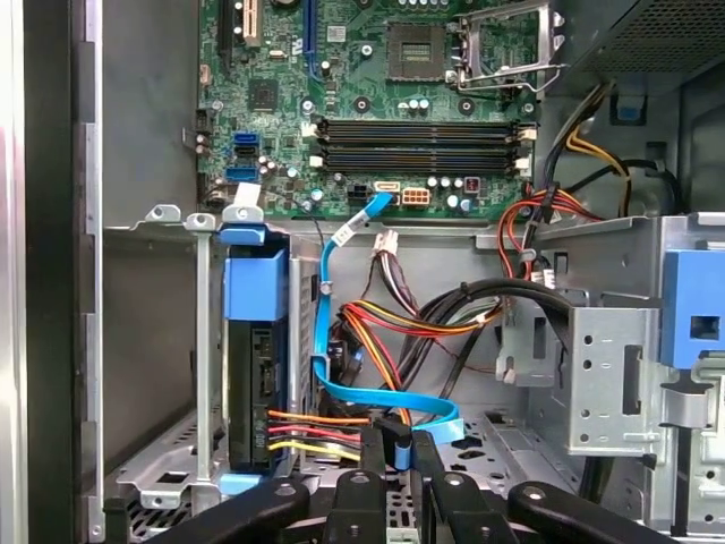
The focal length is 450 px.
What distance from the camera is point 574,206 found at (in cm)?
28.2

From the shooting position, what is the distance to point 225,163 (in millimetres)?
330

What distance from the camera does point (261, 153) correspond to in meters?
0.329

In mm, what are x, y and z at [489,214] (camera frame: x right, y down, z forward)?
(93, -46, 326)

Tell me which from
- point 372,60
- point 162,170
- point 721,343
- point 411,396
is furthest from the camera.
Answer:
point 372,60

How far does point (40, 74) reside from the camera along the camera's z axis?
0.566 ft

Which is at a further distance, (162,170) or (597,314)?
(162,170)

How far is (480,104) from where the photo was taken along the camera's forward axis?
32.3cm

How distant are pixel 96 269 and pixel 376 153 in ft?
0.666

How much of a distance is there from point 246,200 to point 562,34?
0.235 metres

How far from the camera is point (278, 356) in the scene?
0.200 metres

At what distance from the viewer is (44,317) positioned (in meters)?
0.175

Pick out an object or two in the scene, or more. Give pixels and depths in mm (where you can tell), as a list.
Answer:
- thin blue cable (323, 322)
- motherboard (374, 102): 325 mm
- disk (255, 380): 194 mm

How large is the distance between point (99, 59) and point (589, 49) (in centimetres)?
25.9

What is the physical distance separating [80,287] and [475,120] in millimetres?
270

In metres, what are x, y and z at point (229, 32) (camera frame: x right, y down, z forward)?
(-0.097, -0.179, 0.324)

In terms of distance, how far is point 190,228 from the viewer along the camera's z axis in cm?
18.8

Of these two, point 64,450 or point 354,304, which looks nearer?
point 64,450
